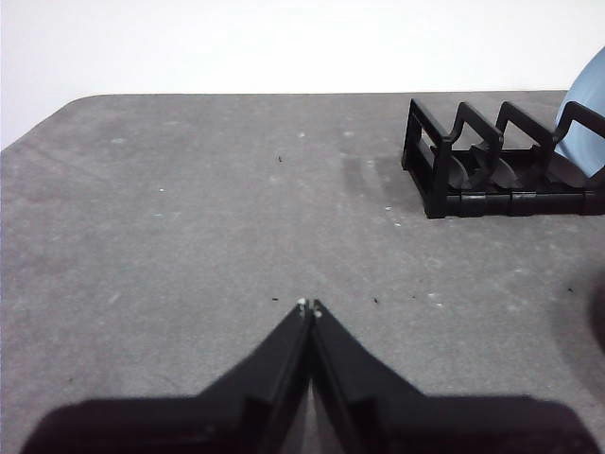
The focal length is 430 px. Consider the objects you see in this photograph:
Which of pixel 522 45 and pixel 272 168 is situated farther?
pixel 522 45

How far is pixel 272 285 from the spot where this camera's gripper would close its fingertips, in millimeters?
192

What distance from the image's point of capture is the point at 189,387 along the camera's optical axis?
9.75 inches

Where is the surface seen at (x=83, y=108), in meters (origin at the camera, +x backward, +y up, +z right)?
(-0.664, 0.184, -0.348)

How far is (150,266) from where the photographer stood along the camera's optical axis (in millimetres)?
339

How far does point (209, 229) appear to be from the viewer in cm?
38.3

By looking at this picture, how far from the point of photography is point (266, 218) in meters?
0.400

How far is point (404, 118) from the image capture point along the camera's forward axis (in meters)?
0.637

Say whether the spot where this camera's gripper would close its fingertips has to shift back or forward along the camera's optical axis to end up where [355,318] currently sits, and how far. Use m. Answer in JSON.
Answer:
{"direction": "forward", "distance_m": 0.162}

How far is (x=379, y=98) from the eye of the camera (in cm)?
71.9

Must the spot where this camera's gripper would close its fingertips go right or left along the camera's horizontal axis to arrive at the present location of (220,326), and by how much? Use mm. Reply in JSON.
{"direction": "left", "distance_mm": 59}

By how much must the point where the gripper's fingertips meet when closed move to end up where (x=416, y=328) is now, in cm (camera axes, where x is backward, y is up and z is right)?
(-15.5, -4.1, 7.2)

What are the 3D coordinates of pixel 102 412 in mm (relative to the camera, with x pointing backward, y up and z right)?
(-55, -24, -26)

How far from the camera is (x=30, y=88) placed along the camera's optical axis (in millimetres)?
702

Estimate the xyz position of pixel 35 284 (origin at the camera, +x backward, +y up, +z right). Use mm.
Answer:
(-319, -42, -203)

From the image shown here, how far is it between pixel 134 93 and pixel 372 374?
758 mm

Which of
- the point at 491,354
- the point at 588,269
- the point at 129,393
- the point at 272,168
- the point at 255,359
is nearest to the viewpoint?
the point at 255,359

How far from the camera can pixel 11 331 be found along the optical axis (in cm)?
28.1

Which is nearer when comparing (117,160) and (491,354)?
(491,354)

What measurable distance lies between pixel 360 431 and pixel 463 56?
78.7 cm

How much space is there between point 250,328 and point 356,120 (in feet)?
1.386

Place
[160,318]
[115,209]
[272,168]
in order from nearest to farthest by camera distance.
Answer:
[160,318], [115,209], [272,168]

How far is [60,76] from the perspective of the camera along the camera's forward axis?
69.9 centimetres

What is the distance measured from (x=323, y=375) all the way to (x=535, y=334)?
241 mm

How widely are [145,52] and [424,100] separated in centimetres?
46.1

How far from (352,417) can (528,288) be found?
0.976 ft

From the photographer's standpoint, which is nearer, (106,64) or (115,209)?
(115,209)
